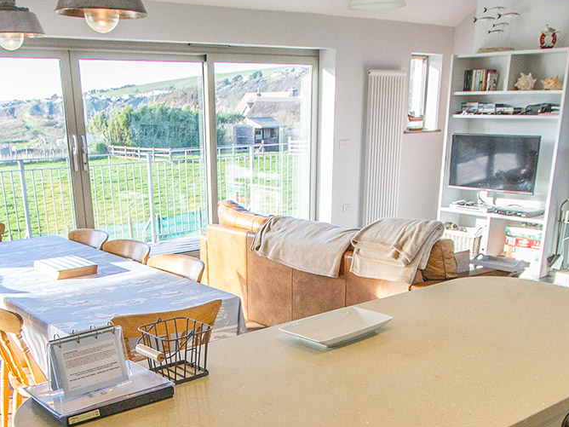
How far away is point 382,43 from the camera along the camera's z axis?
5902mm

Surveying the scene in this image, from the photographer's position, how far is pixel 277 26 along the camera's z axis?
199 inches

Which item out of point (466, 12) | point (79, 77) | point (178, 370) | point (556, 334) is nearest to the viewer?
point (178, 370)

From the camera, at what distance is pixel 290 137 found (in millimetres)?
5790

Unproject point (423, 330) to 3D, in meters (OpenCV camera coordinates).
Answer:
(0.39, 0.33, 1.66)

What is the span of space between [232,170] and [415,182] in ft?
7.89

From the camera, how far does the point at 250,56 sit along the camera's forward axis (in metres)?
5.16

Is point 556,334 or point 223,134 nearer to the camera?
point 556,334

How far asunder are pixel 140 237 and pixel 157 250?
201 millimetres

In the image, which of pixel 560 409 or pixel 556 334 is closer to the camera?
pixel 560 409

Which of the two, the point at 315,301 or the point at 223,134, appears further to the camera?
the point at 223,134

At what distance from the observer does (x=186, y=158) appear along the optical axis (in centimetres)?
504

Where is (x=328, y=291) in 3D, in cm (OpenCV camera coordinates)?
(24, 46, 332)

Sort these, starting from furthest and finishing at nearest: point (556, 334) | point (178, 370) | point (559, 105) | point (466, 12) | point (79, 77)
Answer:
point (466, 12) → point (559, 105) → point (79, 77) → point (556, 334) → point (178, 370)

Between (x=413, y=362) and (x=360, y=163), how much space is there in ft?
15.5

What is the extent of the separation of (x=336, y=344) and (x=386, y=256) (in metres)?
1.49

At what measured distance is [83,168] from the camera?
4223 millimetres

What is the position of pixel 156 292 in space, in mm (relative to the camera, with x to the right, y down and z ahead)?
(-562, 344, 2344)

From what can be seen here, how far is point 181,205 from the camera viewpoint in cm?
518

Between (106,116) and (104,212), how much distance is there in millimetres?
835

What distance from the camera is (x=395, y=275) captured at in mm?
2912

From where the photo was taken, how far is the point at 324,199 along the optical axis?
5879 mm

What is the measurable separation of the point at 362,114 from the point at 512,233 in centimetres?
183
